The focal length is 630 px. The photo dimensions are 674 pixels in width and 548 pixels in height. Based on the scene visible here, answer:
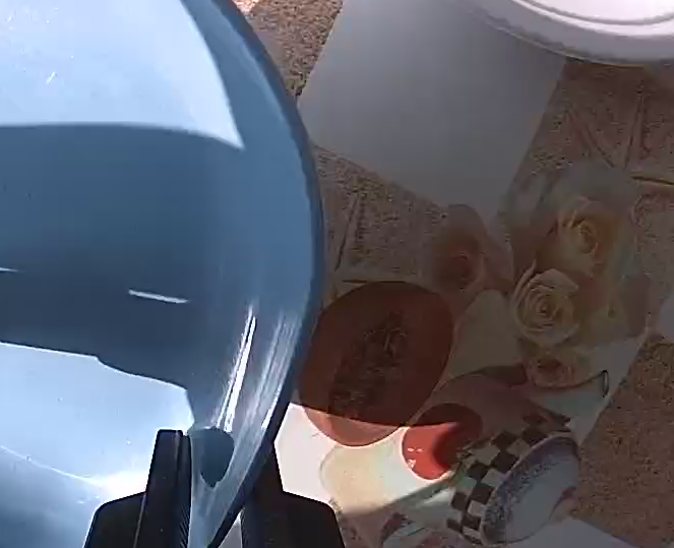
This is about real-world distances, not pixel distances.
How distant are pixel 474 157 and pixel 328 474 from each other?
4.53 inches

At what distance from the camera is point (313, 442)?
208 mm

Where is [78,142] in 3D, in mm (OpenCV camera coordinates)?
(-51, -27, 116)

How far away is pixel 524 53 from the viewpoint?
18.1 centimetres

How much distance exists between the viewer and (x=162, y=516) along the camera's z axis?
9.4 cm

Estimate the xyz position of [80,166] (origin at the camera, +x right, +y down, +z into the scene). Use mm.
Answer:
(-51, -22, 119)

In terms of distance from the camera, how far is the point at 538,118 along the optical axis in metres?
0.185

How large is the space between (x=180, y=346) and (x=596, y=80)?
15.0 cm

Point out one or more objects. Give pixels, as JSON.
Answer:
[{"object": "desk", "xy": [592, 163]}]

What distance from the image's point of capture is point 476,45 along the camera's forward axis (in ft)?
0.594

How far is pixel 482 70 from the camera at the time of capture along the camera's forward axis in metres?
0.183

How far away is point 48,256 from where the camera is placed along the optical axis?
12.8cm

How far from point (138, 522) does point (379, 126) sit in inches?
5.26

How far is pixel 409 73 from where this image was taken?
0.183 metres
